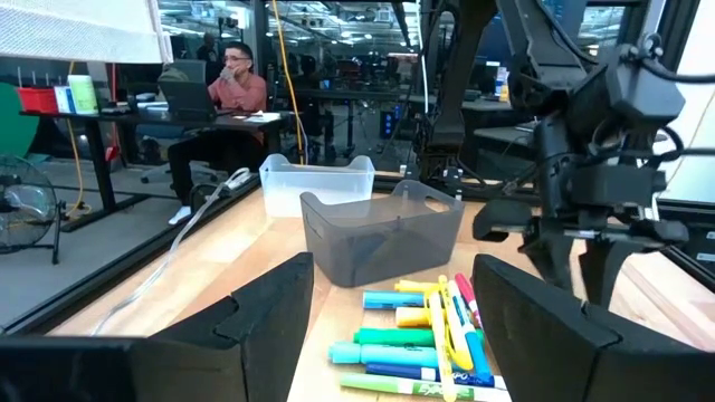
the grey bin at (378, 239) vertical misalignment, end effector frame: Down by 0.124 m.
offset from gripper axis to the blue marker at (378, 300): Right by 0.008 m / down by 0.173 m.
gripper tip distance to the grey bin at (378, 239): 0.308 m.
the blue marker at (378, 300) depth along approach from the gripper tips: 0.233 m.
